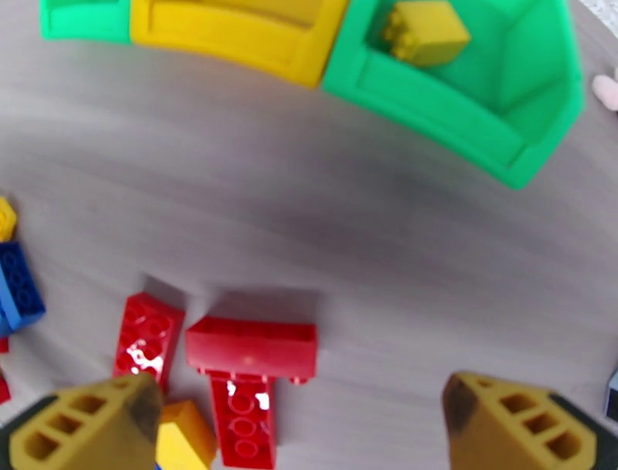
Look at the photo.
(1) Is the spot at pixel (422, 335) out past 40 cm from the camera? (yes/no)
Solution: no
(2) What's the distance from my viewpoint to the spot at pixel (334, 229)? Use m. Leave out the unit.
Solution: 0.173
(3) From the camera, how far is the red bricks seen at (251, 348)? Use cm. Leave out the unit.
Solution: 14.1
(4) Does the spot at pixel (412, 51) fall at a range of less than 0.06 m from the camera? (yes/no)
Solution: no
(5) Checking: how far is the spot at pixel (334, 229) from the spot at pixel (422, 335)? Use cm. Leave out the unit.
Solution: 8.0
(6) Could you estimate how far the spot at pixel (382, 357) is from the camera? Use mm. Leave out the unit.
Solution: 172
